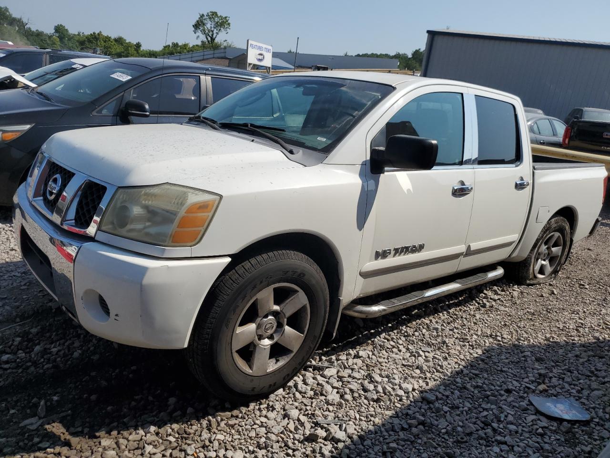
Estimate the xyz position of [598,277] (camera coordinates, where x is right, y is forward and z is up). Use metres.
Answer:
(3.22, 5.67, -0.53)

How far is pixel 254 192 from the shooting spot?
2.43 m

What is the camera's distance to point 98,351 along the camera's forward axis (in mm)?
3047

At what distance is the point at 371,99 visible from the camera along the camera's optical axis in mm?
3184

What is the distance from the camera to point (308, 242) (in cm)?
280

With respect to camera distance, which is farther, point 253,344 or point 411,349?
point 411,349

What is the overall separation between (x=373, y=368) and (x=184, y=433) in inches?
50.7

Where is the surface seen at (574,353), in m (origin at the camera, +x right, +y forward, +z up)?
(2.01, 3.84, -0.92)

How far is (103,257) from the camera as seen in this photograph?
220 centimetres

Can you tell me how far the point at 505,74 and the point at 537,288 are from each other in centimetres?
2222

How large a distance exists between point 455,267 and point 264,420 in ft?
6.28

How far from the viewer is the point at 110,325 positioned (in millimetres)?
2271

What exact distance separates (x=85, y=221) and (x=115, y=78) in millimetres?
3801

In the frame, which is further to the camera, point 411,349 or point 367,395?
point 411,349

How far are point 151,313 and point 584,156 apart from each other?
342 inches

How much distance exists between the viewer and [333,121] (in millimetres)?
3117

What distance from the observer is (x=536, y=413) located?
3.02 meters

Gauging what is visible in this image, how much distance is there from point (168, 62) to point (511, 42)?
2256cm

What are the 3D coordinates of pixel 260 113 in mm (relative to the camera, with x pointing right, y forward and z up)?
(-304, 3521, 789)

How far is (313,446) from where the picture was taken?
8.28 ft

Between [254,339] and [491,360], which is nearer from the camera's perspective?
[254,339]
